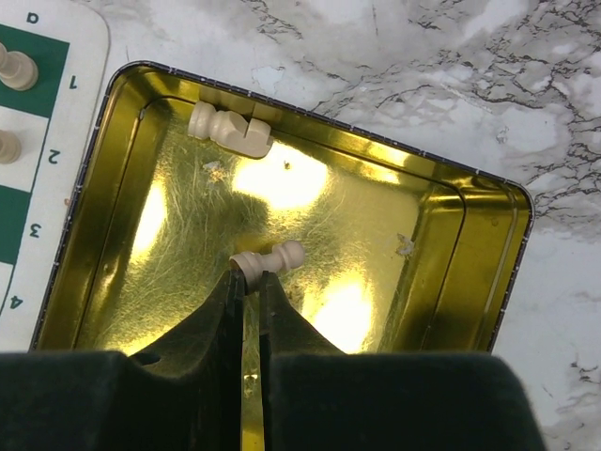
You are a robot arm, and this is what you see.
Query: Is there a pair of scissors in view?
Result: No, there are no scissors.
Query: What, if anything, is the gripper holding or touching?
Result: The gripper's tips are at a cream-coloured chess piece, apparently gripping it by its base.
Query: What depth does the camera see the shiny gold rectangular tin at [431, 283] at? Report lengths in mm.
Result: 214 mm
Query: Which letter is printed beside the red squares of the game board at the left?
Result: The board's coloured squares are green, not red; the letter is D.
